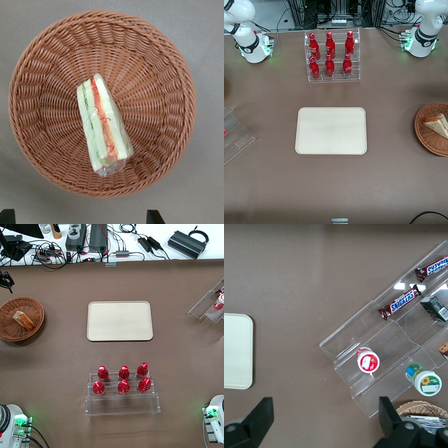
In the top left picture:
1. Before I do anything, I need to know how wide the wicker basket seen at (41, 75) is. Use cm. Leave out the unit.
28.9
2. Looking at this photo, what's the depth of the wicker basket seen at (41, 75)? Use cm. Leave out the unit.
37.4
